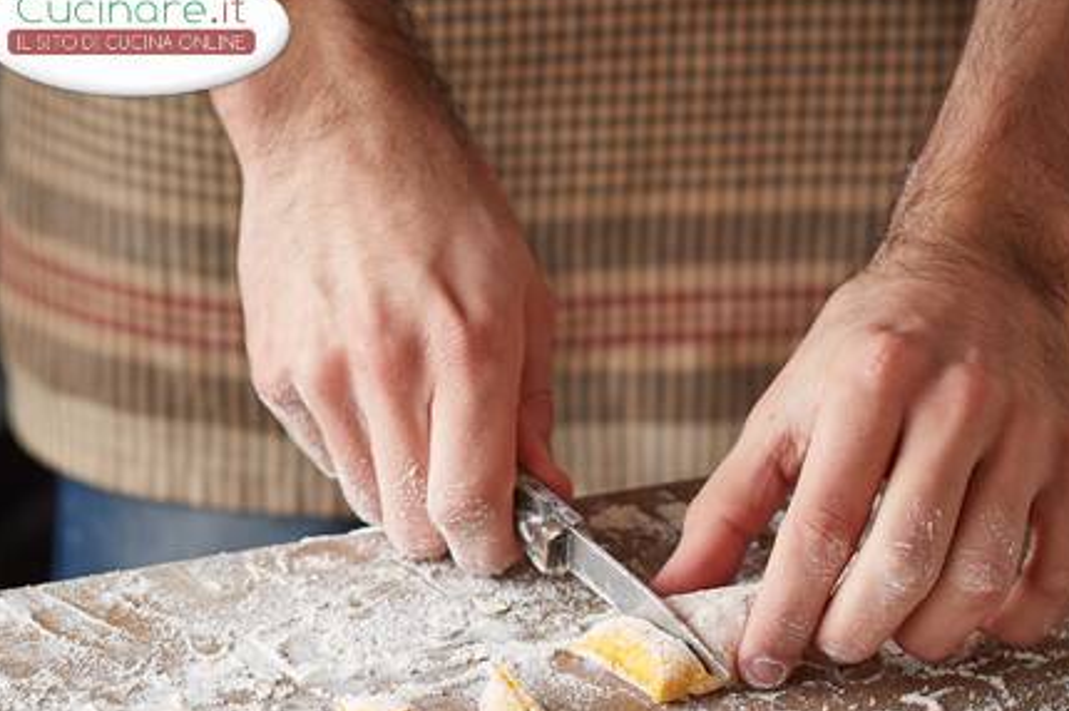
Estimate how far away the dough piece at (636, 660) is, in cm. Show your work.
Edges: (591, 626), (709, 694)
True size ≈ 4.5 cm
Size in pixels = √((709 − 591)² + (694 − 626)²) = 136 px
Focal length ≈ 3420 px
Depth = focal length × true size / size in pixels = 3420 × 4.5 / 136 = 113.2 cm
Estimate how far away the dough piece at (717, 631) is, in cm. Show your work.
Edges: (734, 584), (734, 677)
True size ≈ 3.2 cm
Size in pixels = 677 − 584 = 93 px
Depth = focal length × true size / size in pixels = 3420 × 3.2 / 93 = 117.7 cm
